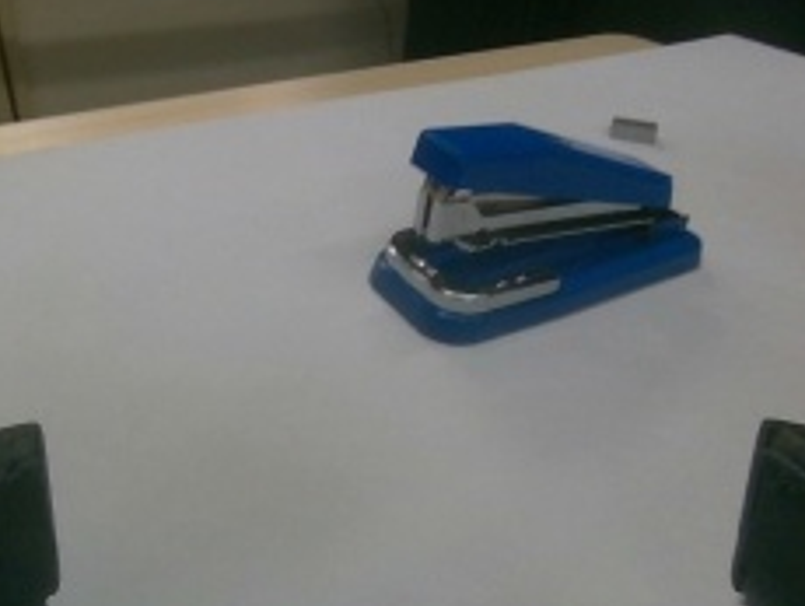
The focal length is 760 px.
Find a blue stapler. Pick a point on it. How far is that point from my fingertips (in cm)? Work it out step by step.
Where the fingertips would meet: at (380, 457), depth ≈ 11.4 cm
Blue stapler: at (547, 229), depth ≈ 27.3 cm
Ahead = object depth - fingertip depth = 27.3 - 11.4 = 15.9 cm
Right of the fingertips ≈ 7.4 cm
Down from the fingertips ≈ -7.1 cm
Straight-line distance = sqrt(ahead^2 + right^2 + down^2) = sqrt(15.9^2 + 7.4^2 + (-7.1)^2) = 18.9 cm
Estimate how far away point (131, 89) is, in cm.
149.2
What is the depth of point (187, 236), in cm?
31.2
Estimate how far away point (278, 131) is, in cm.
39.9
